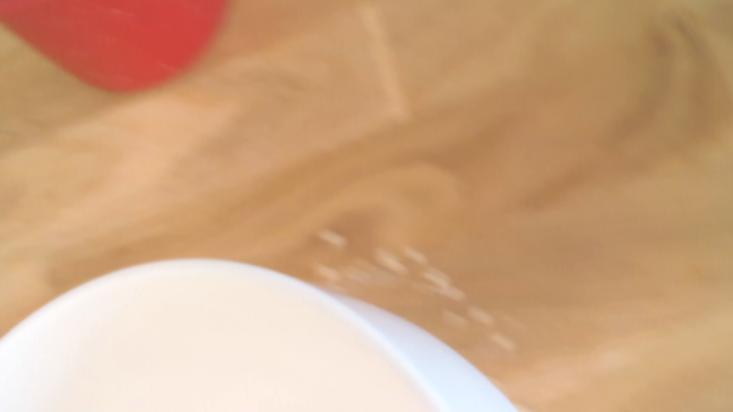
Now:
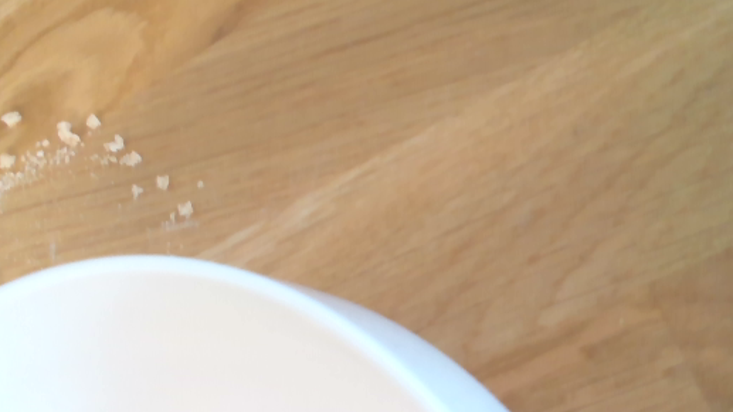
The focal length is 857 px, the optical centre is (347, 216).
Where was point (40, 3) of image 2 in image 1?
[359, 145]
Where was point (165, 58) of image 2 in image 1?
[484, 215]
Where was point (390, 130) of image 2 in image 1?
[696, 312]
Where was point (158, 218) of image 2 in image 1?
[480, 347]
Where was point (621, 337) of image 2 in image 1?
out of view
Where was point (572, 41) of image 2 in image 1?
out of view
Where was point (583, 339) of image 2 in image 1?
out of view
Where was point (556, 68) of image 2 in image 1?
out of view
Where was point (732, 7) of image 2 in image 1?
out of view
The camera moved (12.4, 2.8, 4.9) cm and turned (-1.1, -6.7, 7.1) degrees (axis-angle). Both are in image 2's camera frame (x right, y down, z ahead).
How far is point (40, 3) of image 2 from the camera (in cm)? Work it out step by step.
Same point in image 1: (359, 145)
Lens distortion: small
Without the rotation = (359, 145) rotated by (1.1, 6.7, -7.1) degrees = (450, 121)
Disparity in x = 450 - 40 = 410 px
Pixels from centre = 450 - 347 = 103 px
Depth = (focal length × move right - pixels from centre × move ahead) / disparity = (857 × 12.4 - 103 × 4.9) / 410 = (10626.8 - 504.7) / 410 = 10122.1 / 410 = 24.7 cm
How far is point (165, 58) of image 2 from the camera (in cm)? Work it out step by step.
Same point in image 1: (484, 215)
Lens distortion: small
Without the rotation = (484, 215) rotated by (1.1, 6.7, -7.1) degrees = (587, 175)
Disparity in x = 587 - 165 = 422 px
Pixels from centre = 587 - 347 = 240 px
Depth = (focal length × move right - pixels from centre × move ahead) / disparity = (857 × 12.4 - 240 × 4.9) / 422 = (10626.8 - 1176) / 422 = 9450.8 / 422 = 22.4 cm
